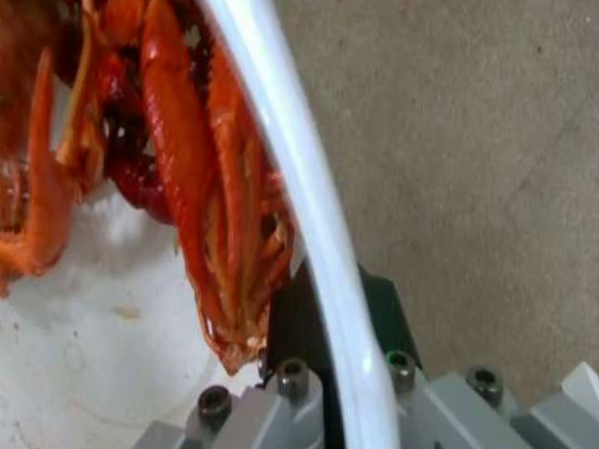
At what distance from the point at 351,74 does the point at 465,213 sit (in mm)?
258

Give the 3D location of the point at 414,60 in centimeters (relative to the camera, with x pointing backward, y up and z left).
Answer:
(-66.4, 20.0, -18.7)

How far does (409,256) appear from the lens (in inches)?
27.54

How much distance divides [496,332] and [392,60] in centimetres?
38.4

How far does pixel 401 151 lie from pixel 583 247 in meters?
0.303

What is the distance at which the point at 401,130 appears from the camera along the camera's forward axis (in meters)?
0.683

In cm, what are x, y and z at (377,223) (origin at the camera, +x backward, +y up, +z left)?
(-71.3, 0.1, -13.7)

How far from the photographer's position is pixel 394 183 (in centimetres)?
69.4

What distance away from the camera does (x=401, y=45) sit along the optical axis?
0.667 m

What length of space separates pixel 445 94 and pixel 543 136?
15.4cm

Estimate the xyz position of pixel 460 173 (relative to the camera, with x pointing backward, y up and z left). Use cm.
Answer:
(-66.6, 6.2, -26.3)

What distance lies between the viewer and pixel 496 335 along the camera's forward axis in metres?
0.681

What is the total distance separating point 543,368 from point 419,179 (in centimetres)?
31.4

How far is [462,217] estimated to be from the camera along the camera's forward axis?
0.671 m

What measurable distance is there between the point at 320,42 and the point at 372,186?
207 millimetres

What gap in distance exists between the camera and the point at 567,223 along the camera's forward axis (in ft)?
2.089

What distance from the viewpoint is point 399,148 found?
27.04 inches

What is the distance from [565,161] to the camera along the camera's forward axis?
628mm
